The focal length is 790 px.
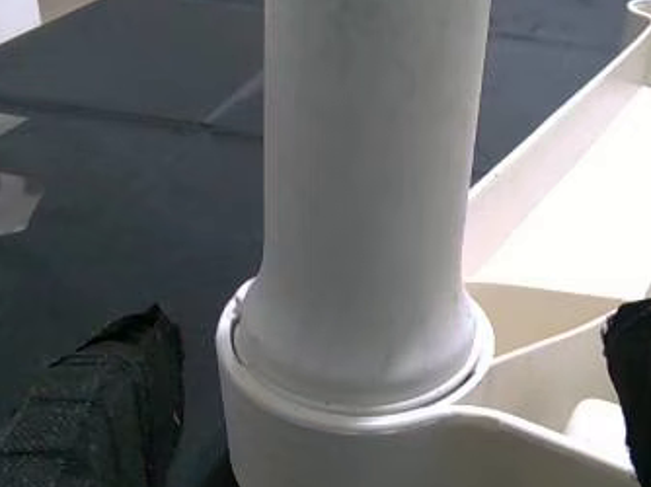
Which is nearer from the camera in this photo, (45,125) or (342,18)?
(342,18)

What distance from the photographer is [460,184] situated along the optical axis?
127mm

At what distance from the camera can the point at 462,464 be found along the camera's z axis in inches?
5.83

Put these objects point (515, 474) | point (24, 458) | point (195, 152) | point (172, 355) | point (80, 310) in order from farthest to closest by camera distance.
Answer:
point (195, 152) → point (80, 310) → point (515, 474) → point (172, 355) → point (24, 458)

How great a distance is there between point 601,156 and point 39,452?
295mm

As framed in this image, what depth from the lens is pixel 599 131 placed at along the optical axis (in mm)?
339

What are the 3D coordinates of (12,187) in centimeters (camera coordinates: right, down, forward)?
(-11.4, -2.0, 29.0)

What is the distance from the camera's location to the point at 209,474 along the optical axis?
175mm

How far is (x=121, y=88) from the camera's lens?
0.381m

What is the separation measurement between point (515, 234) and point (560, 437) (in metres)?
0.135

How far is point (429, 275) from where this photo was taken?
0.428 feet

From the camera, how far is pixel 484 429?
14.3 centimetres

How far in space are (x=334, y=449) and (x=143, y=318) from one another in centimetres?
5.3

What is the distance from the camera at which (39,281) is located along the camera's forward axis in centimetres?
23.8

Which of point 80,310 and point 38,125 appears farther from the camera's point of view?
point 38,125

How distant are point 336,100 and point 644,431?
6.1 cm

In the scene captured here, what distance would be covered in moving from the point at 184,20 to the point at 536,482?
0.406 metres

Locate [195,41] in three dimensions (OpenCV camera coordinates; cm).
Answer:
(-7.3, -11.3, 44.9)

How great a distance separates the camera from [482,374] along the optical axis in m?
0.147

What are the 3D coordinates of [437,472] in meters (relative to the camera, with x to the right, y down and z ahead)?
(0.021, 0.043, 0.149)

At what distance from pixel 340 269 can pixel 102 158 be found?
8.32 inches

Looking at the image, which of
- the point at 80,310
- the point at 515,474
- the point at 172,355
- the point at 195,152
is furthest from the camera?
the point at 195,152
